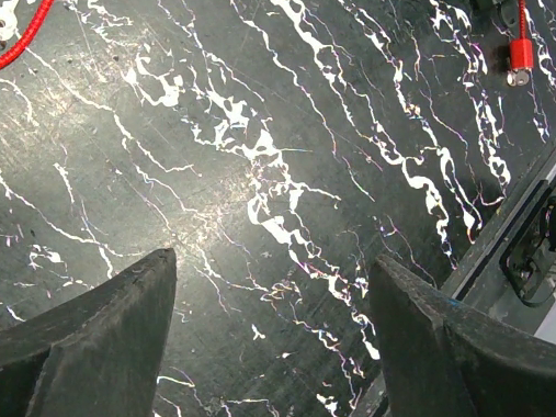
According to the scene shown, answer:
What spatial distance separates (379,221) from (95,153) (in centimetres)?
25.6

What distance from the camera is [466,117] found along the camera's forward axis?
0.50 meters

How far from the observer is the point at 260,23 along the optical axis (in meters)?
0.38

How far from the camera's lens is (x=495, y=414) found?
0.208 feet

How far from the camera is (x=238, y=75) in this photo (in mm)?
367

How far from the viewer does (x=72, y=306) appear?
9.7 cm

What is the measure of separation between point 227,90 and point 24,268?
0.19m

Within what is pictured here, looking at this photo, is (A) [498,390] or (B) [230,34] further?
(B) [230,34]

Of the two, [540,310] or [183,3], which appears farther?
[540,310]

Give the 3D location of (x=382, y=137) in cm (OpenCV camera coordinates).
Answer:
(9.7, -6.6, 44.3)

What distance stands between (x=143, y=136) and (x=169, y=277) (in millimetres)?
212

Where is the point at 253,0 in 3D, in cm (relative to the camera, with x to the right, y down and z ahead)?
(-1.9, -16.4, 37.1)

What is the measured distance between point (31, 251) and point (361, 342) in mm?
288

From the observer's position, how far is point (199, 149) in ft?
1.16

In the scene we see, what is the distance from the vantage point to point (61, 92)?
0.997 feet

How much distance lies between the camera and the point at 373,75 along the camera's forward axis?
1.428ft

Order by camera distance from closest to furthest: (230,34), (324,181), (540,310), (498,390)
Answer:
1. (498,390)
2. (230,34)
3. (324,181)
4. (540,310)

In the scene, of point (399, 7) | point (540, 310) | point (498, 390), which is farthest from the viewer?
point (540, 310)

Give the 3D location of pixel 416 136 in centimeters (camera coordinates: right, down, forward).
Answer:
(13.6, -7.1, 46.5)

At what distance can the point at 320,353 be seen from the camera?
41.5 cm

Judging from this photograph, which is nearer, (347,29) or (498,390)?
(498,390)

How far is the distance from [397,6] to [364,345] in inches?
12.61

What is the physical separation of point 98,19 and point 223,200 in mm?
152
